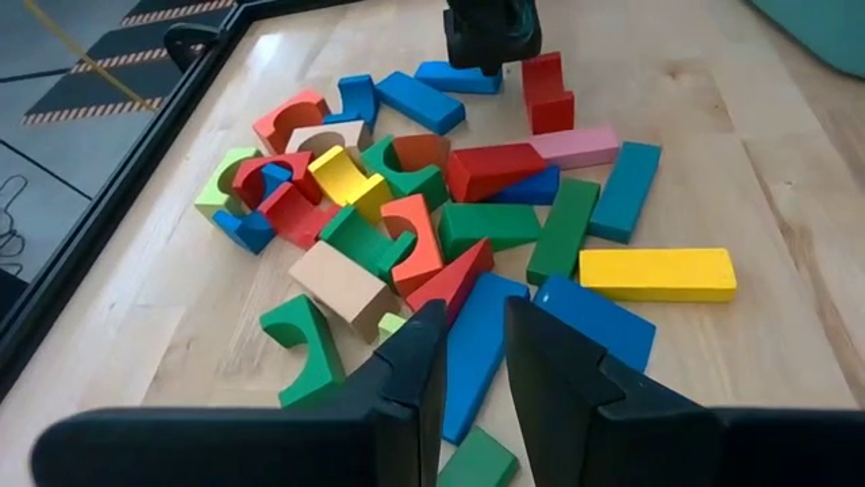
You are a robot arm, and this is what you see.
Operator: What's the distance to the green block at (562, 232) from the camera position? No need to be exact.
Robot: 26 cm
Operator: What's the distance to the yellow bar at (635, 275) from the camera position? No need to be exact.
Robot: 23 cm
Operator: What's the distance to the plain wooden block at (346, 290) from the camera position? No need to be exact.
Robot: 25 cm
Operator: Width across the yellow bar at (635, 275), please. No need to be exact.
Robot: 3 cm
